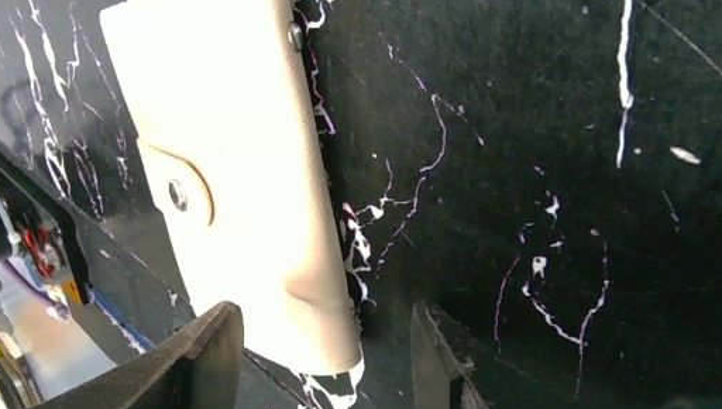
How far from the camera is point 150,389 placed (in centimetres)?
8.6

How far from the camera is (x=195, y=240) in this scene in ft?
0.607

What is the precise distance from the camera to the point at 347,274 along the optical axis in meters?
0.169

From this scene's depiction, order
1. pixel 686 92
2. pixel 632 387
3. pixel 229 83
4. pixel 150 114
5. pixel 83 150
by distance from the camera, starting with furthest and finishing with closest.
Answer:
pixel 83 150, pixel 150 114, pixel 229 83, pixel 632 387, pixel 686 92

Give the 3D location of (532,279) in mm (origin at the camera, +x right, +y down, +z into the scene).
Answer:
(35, 15, 123)

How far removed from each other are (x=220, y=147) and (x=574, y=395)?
0.103 m

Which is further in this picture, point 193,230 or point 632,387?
point 193,230

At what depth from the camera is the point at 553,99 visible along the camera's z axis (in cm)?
10.6

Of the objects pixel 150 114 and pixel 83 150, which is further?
pixel 83 150

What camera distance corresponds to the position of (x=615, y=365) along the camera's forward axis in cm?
11.6

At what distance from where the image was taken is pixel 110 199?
28.8 cm

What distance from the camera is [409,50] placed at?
12.5 cm

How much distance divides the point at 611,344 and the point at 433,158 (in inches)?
2.01

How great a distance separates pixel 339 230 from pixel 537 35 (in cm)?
7.8

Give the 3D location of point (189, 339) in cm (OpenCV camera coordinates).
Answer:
(-3.2, 2.5, 11.1)

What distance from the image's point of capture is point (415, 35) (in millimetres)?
123

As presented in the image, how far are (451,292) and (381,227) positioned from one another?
0.078ft

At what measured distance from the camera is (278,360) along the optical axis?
0.181 metres

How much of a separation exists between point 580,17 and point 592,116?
16mm

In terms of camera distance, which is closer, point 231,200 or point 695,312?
point 695,312

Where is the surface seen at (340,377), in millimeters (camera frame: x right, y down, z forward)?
(-7, 56, 193)

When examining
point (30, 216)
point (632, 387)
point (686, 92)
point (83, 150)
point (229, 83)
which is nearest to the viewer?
point (686, 92)

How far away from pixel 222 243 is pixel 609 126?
11.3 cm
